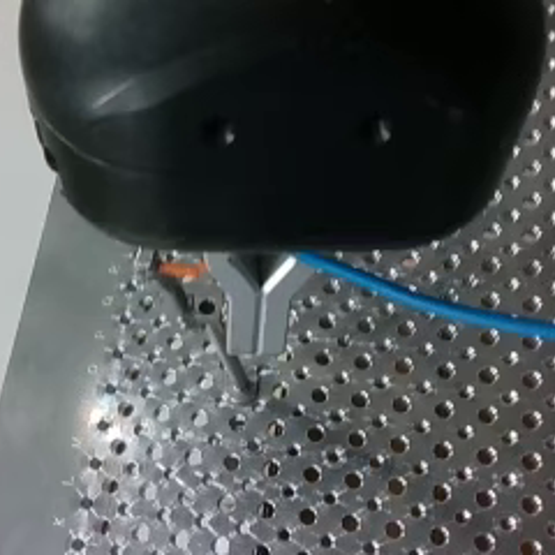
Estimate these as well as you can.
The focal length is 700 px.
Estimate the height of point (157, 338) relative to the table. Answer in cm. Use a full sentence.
Relative to the table, the height of point (157, 338) is 0.0 cm.
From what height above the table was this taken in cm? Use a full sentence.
The camera is 35.7 cm above the table.
